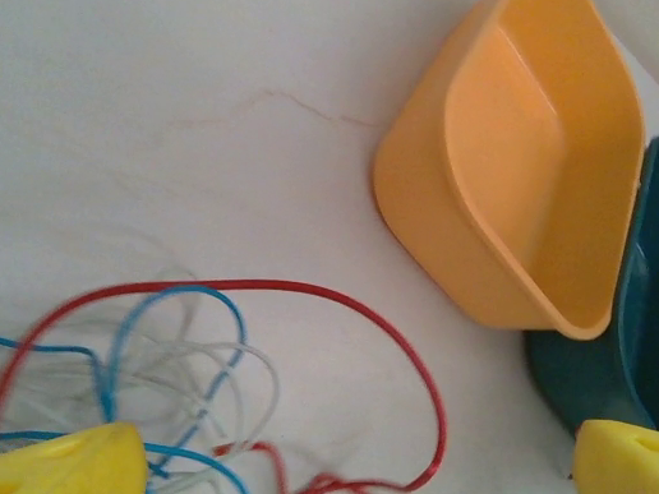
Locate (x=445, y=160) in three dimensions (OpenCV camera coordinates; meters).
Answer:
(0.049, -0.037, 0.213)

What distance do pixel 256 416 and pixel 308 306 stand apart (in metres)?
0.053

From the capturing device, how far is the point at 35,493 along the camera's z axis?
2.65 inches

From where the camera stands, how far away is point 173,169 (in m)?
0.205

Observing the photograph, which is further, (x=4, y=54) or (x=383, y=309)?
(x=383, y=309)

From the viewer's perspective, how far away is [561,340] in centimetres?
29.5

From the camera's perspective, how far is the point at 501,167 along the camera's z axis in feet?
1.137

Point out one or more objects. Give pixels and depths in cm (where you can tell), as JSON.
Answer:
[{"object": "cables", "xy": [111, 372]}, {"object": "orange tray", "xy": [516, 160], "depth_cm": 36.0}, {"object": "worktop", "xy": [133, 83], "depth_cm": 20.2}]

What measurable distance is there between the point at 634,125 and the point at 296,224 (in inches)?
11.30

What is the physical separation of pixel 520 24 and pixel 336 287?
263 mm

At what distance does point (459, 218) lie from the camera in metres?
0.223

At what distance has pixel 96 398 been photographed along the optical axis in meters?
0.171

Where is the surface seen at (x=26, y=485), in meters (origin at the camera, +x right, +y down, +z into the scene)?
(-0.042, 0.033, 0.070)

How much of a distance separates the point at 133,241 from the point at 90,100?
55 mm

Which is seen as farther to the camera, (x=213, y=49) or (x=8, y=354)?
(x=213, y=49)

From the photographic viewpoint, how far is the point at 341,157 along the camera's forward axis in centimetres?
26.2

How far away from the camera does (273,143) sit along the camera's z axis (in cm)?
23.8

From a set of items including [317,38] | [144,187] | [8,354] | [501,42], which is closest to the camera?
[8,354]
